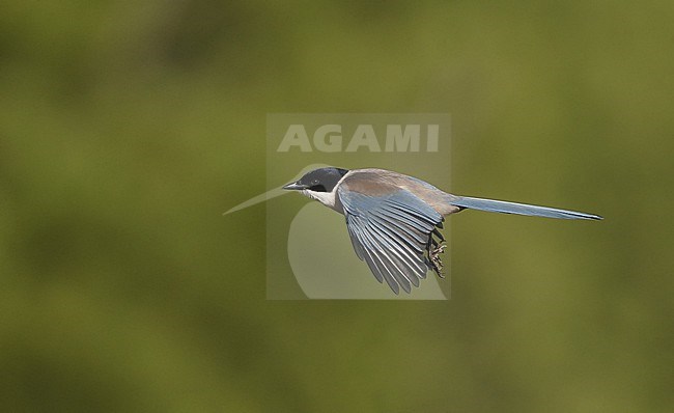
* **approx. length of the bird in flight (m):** 0.3
